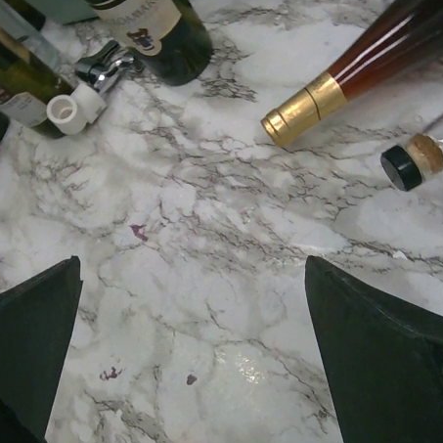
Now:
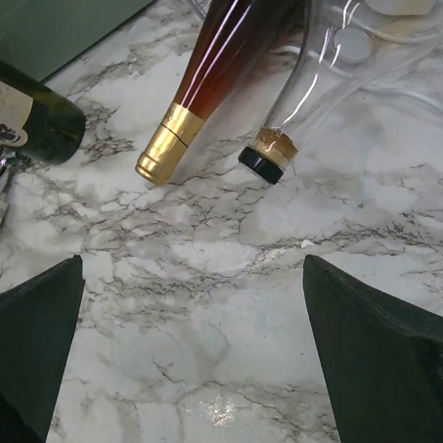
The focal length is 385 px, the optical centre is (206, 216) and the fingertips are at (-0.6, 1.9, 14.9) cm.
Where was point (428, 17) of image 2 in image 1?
out of view
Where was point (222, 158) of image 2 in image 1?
[343, 144]
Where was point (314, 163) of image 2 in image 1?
[437, 184]
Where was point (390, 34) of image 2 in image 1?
out of view
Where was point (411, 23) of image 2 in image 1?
out of view
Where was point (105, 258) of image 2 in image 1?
[189, 192]
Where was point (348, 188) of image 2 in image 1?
out of view
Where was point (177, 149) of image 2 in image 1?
[310, 119]
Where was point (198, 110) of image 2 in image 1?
[346, 89]
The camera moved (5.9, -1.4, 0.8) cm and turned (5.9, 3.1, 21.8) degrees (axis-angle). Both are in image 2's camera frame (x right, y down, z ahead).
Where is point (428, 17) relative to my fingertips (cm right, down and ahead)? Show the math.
In image 1: out of view, so can't triangulate
Estimated depth ≈ 25.1 cm
Right of the camera ≈ 14.7 cm
Down from the camera ≈ -13.3 cm
Offset = (right, down, depth) - fingertips = (14.7, -13.3, 25.1) - (-0.6, 1.9, 14.9) = (15.3, -15.2, 10.2) cm
Between the fingers? no
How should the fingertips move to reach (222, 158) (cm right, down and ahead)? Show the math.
In image 1: (343, 144)
Lens distortion: small
With the camera's turn undone = (343, 144) rotated by (-5.9, -3.1, -21.8) degrees = (290, 144)
Parallax in x = 290 - 222 = 68 px
Pixels from centre = 290 - 206 = 84 px
Depth = (focal length · move right - pixels from centre · move ahead) / parallax = (385 · 5.9 - 84 · 0.8) / 68 = (2271.5 - 67.2) / 68 = 2204.3 / 68 = 32.4 cm
Right of the camera = (x - centre x) · depth / focal length = (222 - 206) · 32.4 / 385 = 1.3 cm
Down from the camera = (y - centre y) · depth / focal length = (158 - 216) · 32.4 / 385 = -4.9 cm
Offset = (right, down, depth) - fingertips = (1.3, -4.9, 32.4) - (-0.6, 1.9, 14.9) = (1.9, -6.8, 17.5) cm
Between the fingers? no
